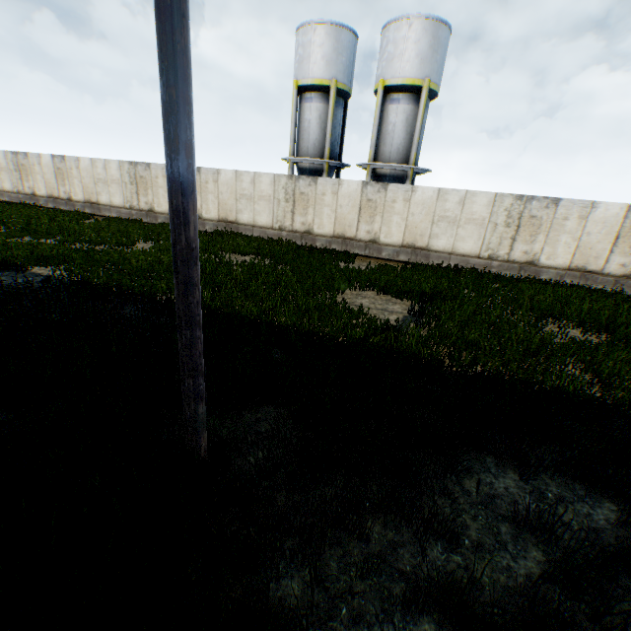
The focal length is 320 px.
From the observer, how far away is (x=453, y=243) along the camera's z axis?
15.4m

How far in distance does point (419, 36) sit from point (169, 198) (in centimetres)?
2250

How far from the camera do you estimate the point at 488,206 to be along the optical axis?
14.4m

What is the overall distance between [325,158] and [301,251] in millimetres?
10258

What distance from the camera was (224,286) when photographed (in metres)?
9.10

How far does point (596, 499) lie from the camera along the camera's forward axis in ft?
12.3

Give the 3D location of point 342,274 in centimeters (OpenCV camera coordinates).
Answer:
(100, -151, 1167)

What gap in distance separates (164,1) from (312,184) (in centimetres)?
1556

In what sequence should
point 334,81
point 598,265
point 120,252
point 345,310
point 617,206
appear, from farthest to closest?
point 334,81 → point 598,265 → point 617,206 → point 120,252 → point 345,310

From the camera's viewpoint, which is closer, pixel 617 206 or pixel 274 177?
pixel 617 206

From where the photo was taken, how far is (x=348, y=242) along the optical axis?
17.0 meters

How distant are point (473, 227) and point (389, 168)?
8.00 meters

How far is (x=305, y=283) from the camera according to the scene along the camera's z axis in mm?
10875

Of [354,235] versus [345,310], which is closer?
[345,310]

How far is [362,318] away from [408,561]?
553cm

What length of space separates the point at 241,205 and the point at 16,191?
19.8 meters

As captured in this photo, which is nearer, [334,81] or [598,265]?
[598,265]

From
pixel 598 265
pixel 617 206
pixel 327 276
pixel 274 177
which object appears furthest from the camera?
pixel 274 177

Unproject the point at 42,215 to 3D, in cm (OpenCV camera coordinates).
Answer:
(-1562, -573, 1808)

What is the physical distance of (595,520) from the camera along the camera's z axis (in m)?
3.48

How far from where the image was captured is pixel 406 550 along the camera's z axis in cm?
299

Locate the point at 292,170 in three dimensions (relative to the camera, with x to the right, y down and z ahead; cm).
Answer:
(-168, -1052, 2283)

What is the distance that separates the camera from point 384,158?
20797mm
